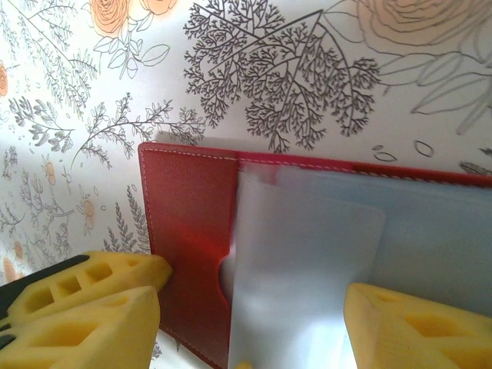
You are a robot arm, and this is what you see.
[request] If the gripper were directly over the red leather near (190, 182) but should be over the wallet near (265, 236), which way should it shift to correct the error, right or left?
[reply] Right
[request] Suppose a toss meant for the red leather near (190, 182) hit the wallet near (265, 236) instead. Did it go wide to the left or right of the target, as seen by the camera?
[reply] Right
